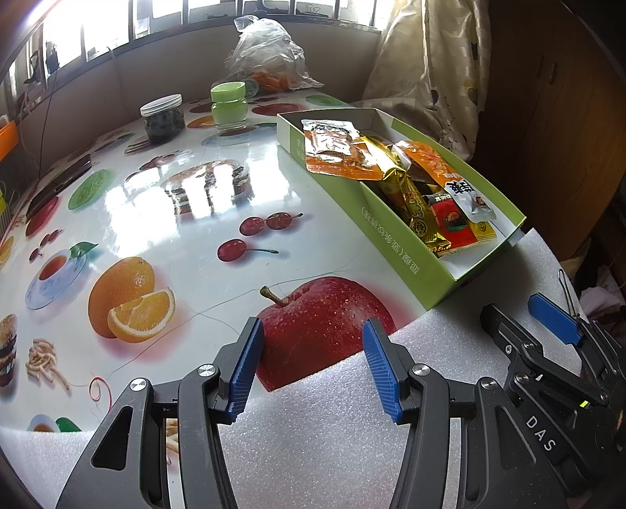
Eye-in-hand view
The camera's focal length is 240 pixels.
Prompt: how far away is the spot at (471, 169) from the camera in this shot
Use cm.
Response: 19.4cm from the camera.

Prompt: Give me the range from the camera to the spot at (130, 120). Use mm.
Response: Roughly 382mm.

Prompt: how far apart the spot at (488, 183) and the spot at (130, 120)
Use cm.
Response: 69.9cm or so.

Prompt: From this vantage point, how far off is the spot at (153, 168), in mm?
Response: Close to 226mm.

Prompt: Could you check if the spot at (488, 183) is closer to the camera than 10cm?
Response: No

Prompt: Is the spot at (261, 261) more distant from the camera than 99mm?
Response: Yes

